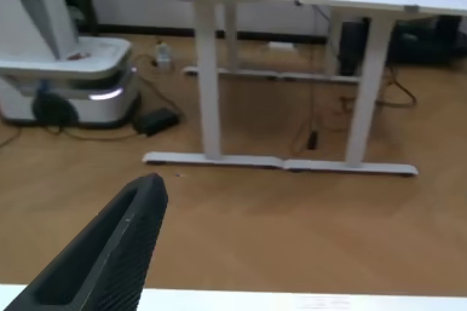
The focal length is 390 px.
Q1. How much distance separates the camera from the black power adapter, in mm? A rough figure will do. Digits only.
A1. 1818

